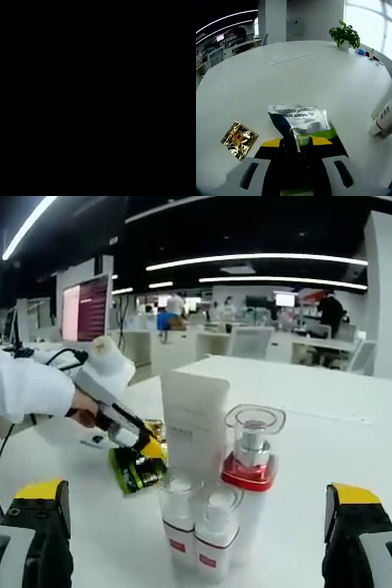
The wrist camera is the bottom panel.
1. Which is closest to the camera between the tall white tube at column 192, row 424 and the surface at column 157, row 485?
the tall white tube at column 192, row 424
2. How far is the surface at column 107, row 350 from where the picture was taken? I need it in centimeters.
25.9 cm
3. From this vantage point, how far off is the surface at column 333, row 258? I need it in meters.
3.358 m
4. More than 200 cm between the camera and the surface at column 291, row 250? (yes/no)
yes
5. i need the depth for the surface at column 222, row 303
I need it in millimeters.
5008 mm
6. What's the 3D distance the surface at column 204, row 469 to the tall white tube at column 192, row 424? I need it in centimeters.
3.7 cm
